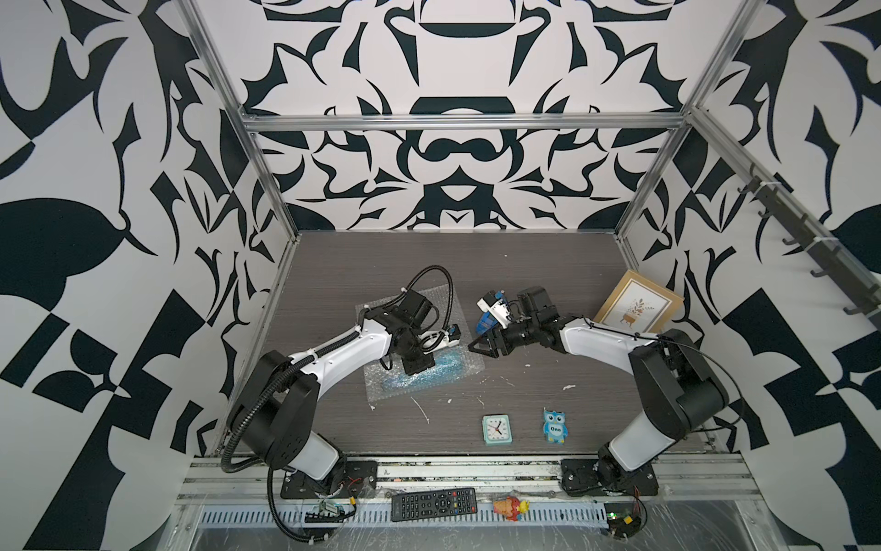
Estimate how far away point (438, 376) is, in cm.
85.9
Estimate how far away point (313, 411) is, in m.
0.450
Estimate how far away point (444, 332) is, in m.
0.756
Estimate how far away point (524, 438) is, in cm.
81.4
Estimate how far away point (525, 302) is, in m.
0.768
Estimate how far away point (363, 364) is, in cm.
57.0
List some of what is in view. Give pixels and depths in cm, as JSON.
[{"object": "small teal alarm clock", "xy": [496, 426], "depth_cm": 80.7}, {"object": "blue owl figurine", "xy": [555, 428], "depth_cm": 81.2}]
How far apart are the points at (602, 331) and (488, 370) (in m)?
0.382
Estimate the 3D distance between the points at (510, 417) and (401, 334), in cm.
38.6
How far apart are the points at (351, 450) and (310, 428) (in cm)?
38.7
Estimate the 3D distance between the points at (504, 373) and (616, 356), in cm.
39.4
